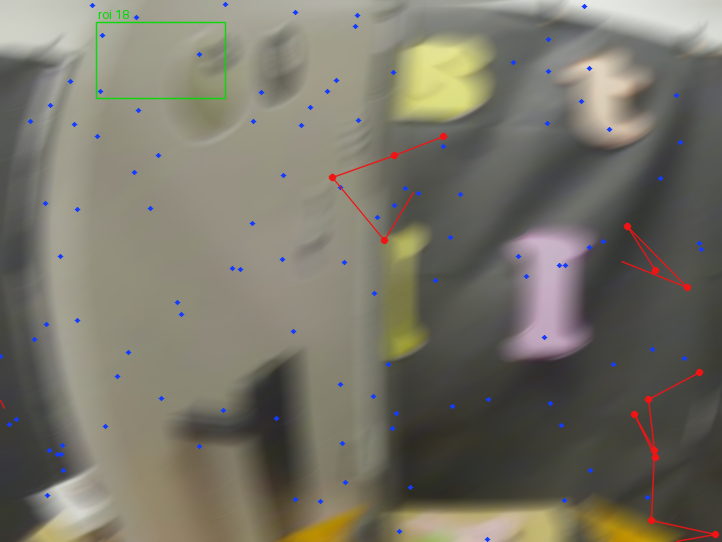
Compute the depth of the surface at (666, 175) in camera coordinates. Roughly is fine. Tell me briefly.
87cm or so.
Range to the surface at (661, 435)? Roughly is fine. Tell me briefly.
Its depth is about 87cm.
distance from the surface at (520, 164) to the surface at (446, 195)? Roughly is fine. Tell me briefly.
It's about 18cm.
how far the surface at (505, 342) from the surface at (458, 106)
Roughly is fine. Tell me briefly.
Straight line: 64cm.
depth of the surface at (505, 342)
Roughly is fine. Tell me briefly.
That's 96cm.
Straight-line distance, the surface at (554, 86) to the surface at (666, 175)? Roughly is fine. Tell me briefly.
They're about 36cm apart.
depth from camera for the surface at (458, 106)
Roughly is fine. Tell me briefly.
97cm from the camera.
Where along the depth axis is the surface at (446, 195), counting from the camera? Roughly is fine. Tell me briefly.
Roughly 99cm.
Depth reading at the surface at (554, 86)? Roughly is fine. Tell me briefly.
It's roughly 92cm from the lens.
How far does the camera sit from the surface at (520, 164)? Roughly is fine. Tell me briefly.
It's roughly 94cm from the lens.
